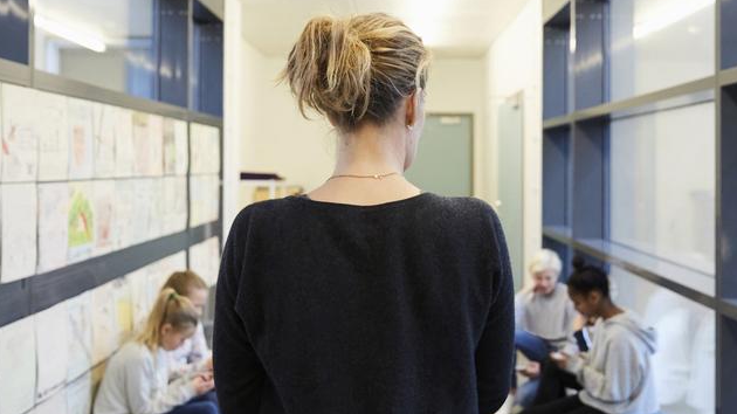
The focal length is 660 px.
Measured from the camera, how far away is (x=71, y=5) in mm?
2396

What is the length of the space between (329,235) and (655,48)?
2.09 metres

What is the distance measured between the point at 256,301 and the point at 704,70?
5.65 feet

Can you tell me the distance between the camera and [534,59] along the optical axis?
12.5 ft

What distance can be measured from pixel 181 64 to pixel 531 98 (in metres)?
1.97

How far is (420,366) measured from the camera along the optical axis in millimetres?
805

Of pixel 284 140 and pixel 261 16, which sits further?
pixel 284 140

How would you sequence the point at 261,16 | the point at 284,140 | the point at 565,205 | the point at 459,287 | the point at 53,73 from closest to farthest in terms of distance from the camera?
1. the point at 459,287
2. the point at 53,73
3. the point at 565,205
4. the point at 261,16
5. the point at 284,140

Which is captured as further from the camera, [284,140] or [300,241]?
[284,140]

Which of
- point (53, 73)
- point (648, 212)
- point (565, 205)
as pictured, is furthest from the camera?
point (565, 205)

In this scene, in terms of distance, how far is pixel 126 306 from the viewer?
2.47 meters

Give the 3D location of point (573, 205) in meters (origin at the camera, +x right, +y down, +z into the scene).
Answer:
(0.97, -0.01, 3.10)

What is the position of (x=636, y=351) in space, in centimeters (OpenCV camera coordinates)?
(89, 48, 217)

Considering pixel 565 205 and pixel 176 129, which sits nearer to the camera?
pixel 176 129

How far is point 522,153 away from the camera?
4.15m

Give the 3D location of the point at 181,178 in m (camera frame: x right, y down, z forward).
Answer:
(-0.88, -0.14, 3.11)

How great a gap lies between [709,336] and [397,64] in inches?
66.6

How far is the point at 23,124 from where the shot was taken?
1.71 m

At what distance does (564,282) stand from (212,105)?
220 centimetres

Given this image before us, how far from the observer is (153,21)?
3.13m

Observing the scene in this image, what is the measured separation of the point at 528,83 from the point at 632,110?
150 cm

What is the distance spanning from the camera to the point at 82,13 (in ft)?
8.14

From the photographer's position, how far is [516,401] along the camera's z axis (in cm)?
306
